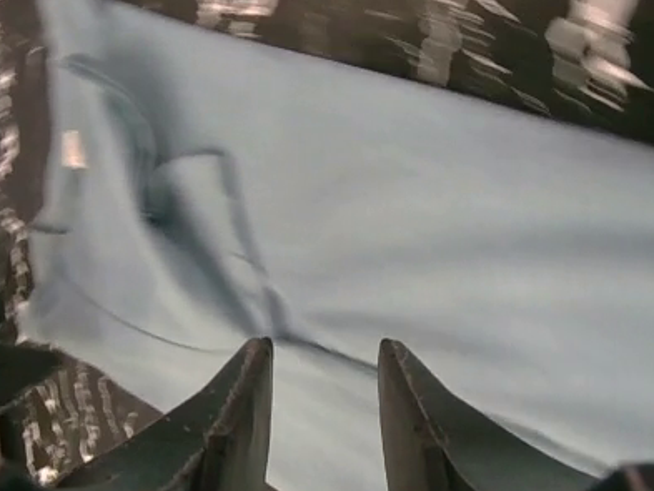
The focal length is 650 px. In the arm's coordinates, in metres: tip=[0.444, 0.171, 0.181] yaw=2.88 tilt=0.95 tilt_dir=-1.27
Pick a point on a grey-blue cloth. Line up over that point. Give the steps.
Grey-blue cloth: at (633, 302)
Where the gripper would land: (554, 276)
Error right in the image ~ 0.032 m
Error up in the image ~ -0.008 m
Image right, in the arm's axes = (cos(yaw), sin(yaw)) = (cos(2.88), sin(2.88)) = (-0.966, 0.259)
Image up, in the arm's axes = (-sin(yaw), cos(yaw)) = (-0.259, -0.966)
Move = error right * image right + error up * image up = 0.032 * (-0.966, 0.259) + (-0.008) * (-0.259, -0.966) = (-0.029, 0.016) m
Target = tip + move = (0.444, 0.171) + (-0.029, 0.016) = (0.415, 0.187) m
Length of the move = sqrt((-0.029)**2 + 0.016**2) = 0.033 m
Lined up already (within 0.02 m)? 0.033 >= 0.02, so no
